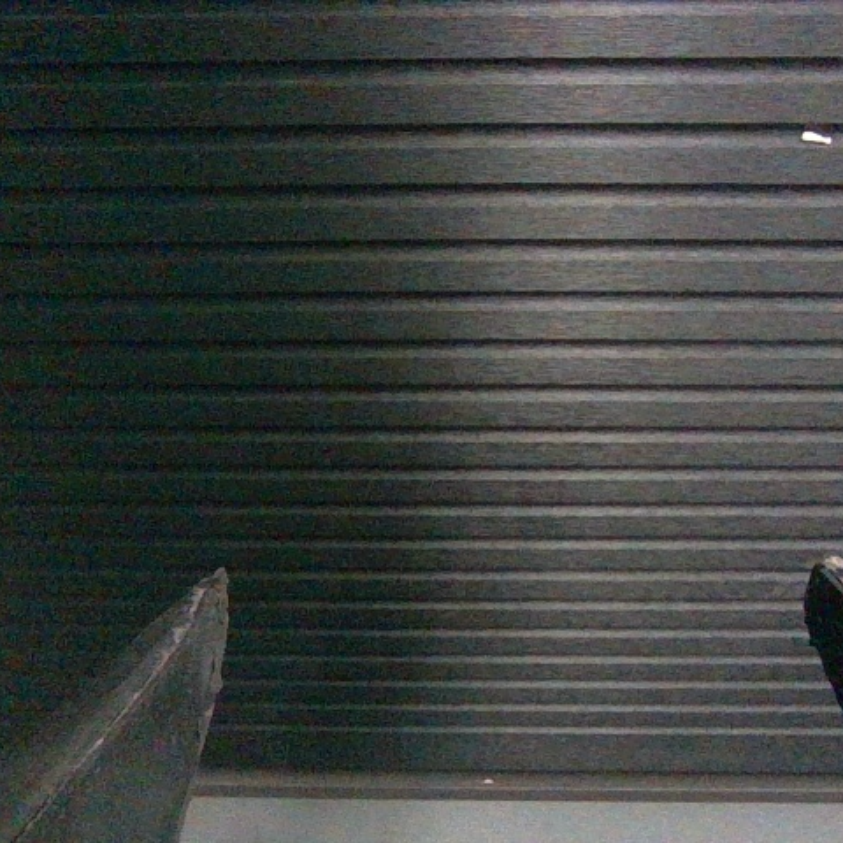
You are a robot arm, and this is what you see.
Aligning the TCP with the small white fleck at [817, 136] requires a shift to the right.
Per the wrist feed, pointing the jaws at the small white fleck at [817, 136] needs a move up.
